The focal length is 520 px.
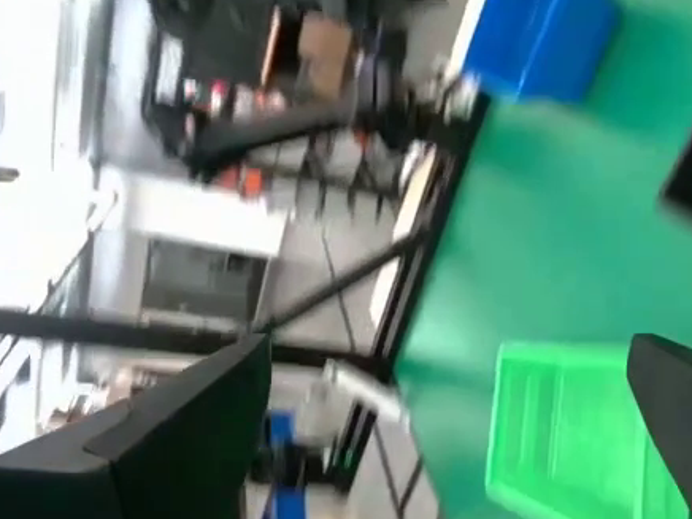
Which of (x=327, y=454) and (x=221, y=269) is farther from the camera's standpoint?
(x=221, y=269)

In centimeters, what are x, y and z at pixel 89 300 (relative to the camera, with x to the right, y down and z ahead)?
(-235.9, 38.5, 503.0)

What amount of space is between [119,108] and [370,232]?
256.7 cm

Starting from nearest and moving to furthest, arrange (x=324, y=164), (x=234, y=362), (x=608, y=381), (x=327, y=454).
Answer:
(x=234, y=362) < (x=608, y=381) < (x=327, y=454) < (x=324, y=164)

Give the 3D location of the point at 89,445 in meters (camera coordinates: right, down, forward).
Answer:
(-0.030, 0.022, 0.064)

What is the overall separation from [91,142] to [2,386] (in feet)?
6.902

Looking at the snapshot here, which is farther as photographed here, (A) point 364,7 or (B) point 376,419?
(B) point 376,419

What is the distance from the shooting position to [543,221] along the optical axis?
475 millimetres

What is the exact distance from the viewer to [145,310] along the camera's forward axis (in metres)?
5.163

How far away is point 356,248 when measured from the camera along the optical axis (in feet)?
13.090

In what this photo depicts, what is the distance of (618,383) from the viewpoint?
351 millimetres

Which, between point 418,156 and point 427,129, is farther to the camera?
point 418,156

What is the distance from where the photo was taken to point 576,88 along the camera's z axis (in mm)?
440

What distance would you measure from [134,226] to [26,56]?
5.088 feet

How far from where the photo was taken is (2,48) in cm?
393.3

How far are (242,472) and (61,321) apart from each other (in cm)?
68.1

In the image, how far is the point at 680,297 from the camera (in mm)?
315

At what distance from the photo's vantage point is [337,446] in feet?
2.947

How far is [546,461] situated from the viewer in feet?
1.308

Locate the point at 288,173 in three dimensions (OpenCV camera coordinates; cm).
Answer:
(-29.0, -44.3, 272.1)

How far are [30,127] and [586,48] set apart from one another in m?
4.657

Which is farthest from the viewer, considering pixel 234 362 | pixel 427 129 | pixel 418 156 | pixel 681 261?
pixel 418 156

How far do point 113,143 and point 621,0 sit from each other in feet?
16.153
